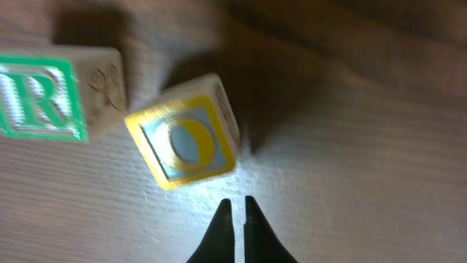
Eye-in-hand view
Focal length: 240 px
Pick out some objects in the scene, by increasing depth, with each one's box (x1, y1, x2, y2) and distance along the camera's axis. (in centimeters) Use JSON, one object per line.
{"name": "green letter block", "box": [0, 56, 88, 141], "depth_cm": 7.5}
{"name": "yellow letter block", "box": [126, 74, 239, 189], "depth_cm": 7.6}

